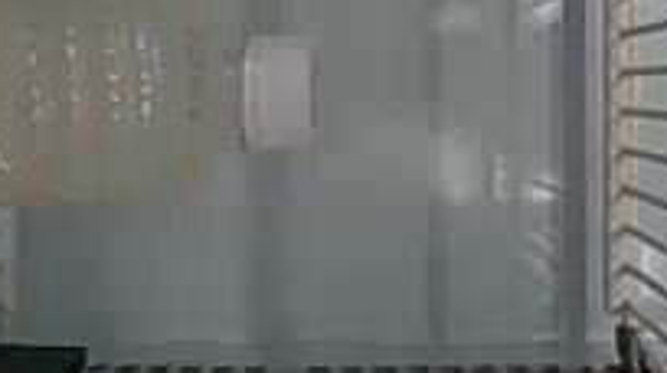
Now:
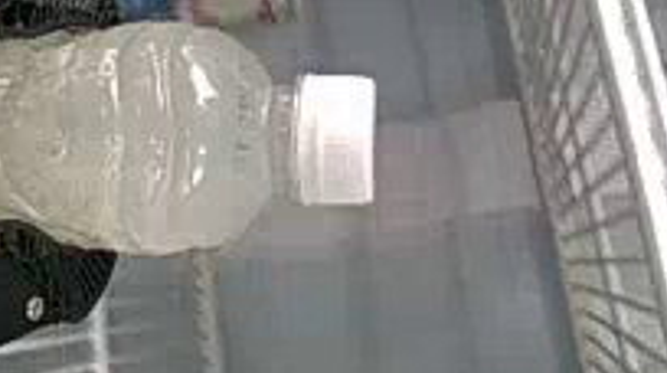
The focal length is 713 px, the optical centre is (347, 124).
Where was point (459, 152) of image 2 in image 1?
out of view
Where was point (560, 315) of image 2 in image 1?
[582, 126]
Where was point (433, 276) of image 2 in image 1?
[394, 39]
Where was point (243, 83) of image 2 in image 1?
moved
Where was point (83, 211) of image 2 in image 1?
moved
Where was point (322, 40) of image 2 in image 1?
out of view
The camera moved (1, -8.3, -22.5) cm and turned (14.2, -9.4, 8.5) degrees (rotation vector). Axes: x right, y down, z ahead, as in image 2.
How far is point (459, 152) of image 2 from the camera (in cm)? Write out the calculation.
In image 1: out of view, so can't triangulate
Depth ~ 54.9 cm
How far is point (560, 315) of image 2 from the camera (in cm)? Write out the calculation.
In image 1: (582, 126)
Lens distortion: small
Corrected for the turn = (582, 126) rotated by (-14.2, 9.4, -8.5) degrees = (740, 265)
Parallax in x = 740 - 560 = 180 px
Pixels from centre = 740 - 347 = 393 px
Depth = (focal length * move right - pixels from centre * move ahead) / parallax = (713 * 1 - 393 * (-22.5)) / 180 = (713 - (-8842.5)) / 180 = 9555.5 / 180 = 53.1 cm
